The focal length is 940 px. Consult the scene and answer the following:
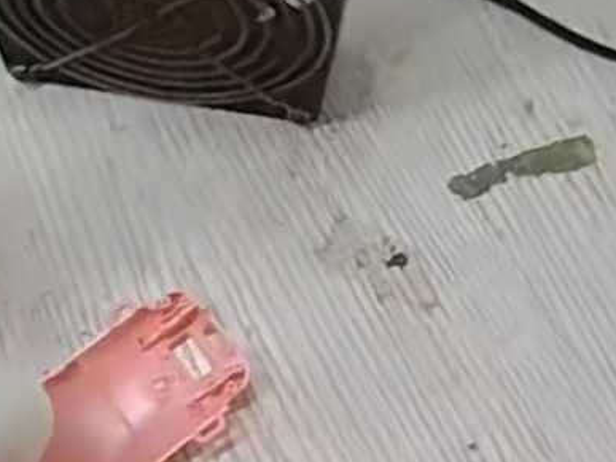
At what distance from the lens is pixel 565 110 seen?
14.40 inches

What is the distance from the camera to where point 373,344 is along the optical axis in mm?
329

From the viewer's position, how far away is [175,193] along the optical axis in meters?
0.342

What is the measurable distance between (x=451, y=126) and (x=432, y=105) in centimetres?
1.1

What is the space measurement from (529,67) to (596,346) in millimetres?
109

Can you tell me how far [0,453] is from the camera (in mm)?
229

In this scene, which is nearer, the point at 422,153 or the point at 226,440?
the point at 226,440

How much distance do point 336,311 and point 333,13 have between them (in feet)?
0.348

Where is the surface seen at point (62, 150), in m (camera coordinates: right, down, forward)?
(-0.093, -0.030, 0.346)

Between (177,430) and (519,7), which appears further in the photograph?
(519,7)

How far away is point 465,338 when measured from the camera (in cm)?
33.3

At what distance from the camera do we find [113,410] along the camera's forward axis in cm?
31.0

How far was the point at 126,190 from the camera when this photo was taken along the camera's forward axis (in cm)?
34.3

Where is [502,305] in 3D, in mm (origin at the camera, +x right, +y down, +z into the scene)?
(67, 26, 337)

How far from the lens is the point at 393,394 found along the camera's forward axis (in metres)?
0.324

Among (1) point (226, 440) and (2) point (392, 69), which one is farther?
(2) point (392, 69)

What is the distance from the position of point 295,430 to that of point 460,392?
5.8 cm

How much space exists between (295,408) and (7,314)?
106 millimetres

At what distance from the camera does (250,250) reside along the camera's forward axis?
33.7cm

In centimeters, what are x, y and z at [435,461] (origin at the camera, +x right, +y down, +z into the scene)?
(4.1, 7.6, 31.8)
